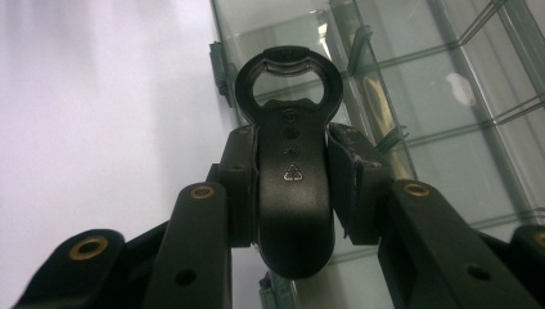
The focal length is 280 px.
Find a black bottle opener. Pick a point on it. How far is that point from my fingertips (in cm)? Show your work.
Where the fingertips would meet: at (294, 170), depth ~ 11.2 cm
Black bottle opener: at (293, 213), depth ~ 8.3 cm
Ahead = object depth - fingertip depth = 8.3 - 11.2 = -2.9 cm
Right of the fingertips ~ -0.2 cm
Down from the fingertips ~ 1.1 cm
Straight-line distance = sqrt(ahead**2 + right**2 + down**2) = sqrt((-2.9)**2 + (-0.2)**2 + 1.1**2) = 3.1 cm
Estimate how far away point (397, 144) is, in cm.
12.2
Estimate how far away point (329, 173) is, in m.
0.09
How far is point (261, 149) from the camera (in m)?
0.09
